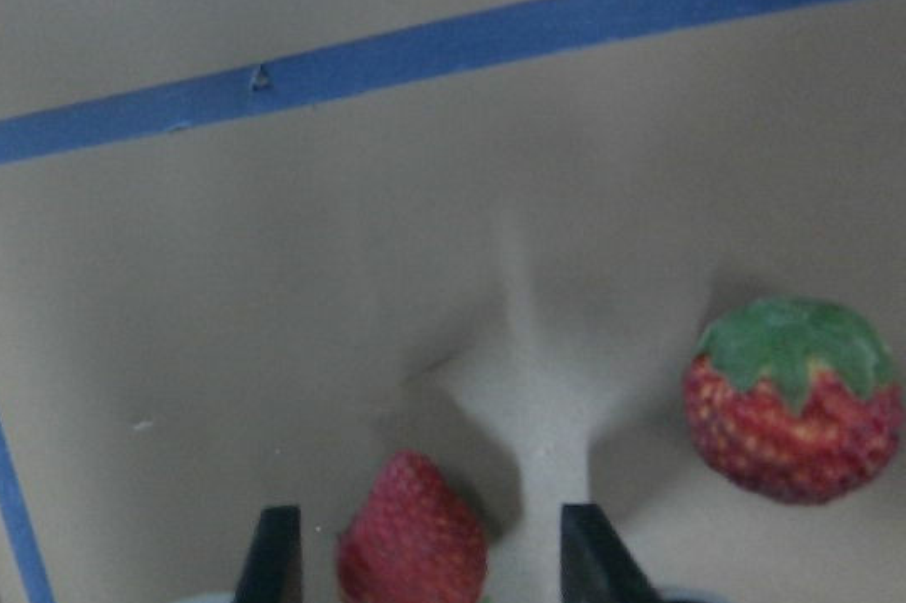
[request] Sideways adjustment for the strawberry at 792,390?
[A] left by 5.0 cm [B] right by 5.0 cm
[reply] B
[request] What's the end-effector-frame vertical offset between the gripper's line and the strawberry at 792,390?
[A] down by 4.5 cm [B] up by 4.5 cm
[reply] B
